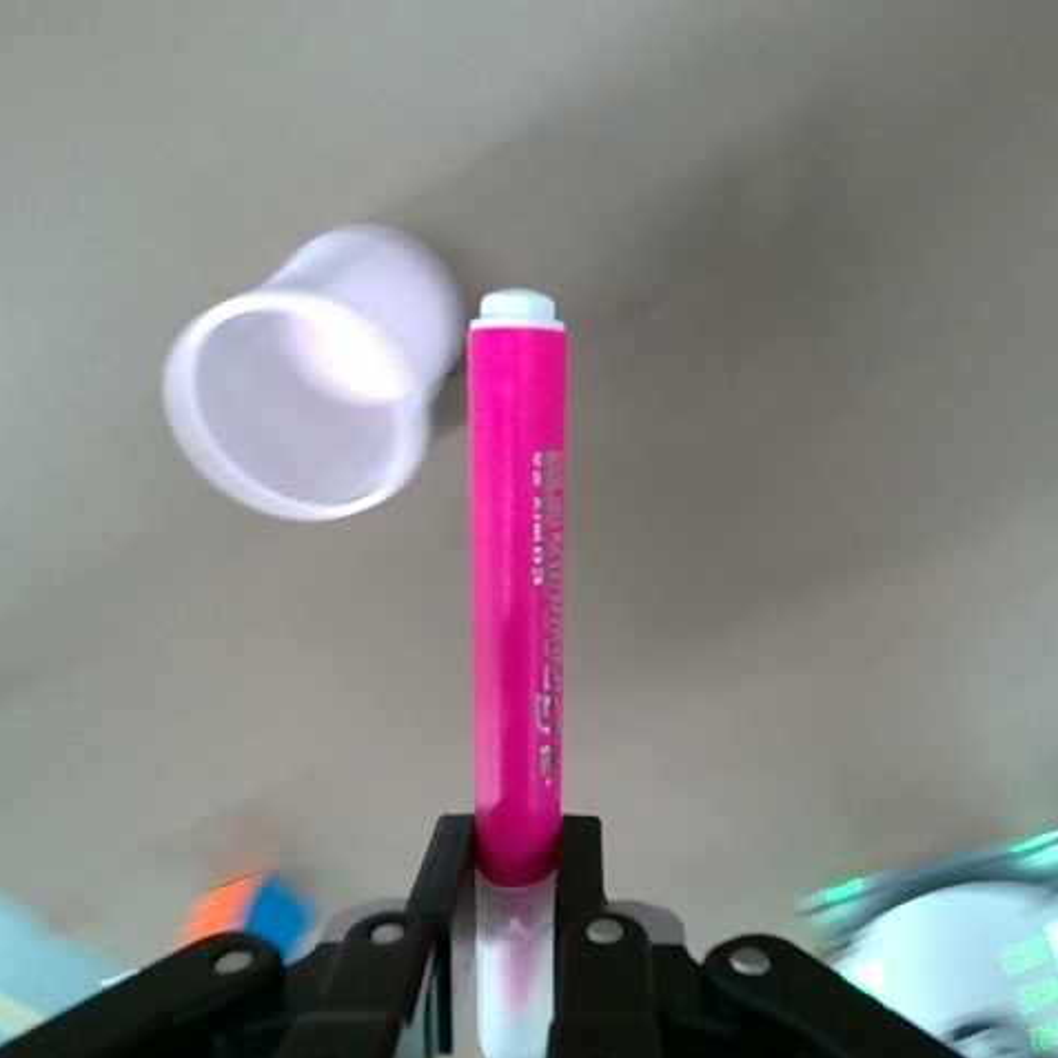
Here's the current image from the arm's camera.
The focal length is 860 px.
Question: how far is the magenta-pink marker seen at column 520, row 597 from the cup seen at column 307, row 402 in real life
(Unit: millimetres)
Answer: 276 mm.

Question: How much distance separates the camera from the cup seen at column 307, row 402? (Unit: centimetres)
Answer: 37.6 cm.

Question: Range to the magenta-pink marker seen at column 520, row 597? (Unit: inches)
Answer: 5.2 in.

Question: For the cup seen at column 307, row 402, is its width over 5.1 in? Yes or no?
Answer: No.

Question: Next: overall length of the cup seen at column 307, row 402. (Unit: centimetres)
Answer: 13.0 cm.

